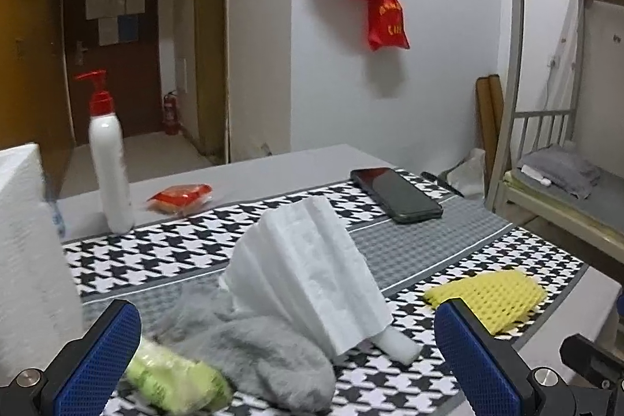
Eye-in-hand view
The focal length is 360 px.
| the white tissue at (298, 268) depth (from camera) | 0.251m |
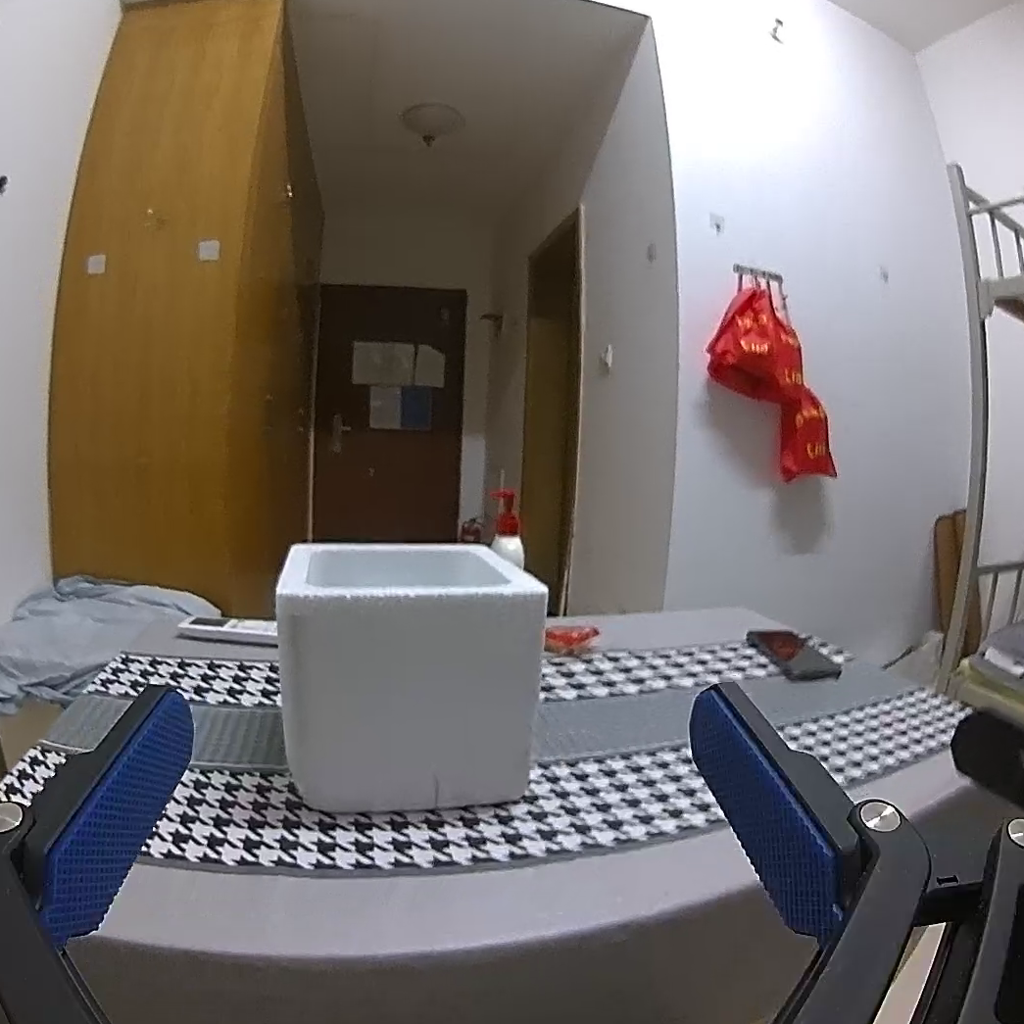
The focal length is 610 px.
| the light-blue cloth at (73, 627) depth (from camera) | 1.303m |
